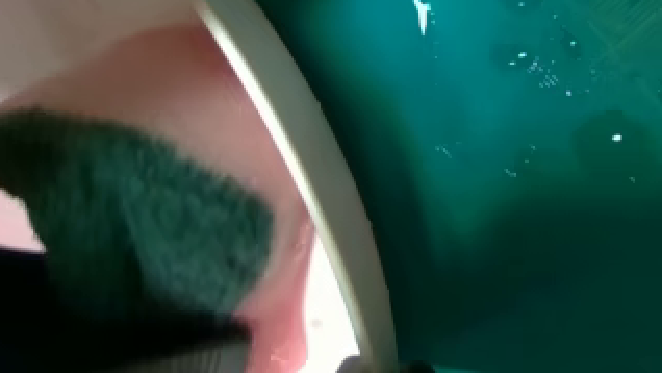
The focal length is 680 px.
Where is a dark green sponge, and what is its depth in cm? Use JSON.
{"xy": [150, 228], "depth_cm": 9.5}
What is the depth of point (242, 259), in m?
0.101
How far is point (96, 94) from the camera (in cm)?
10.0
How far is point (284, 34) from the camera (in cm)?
10.1
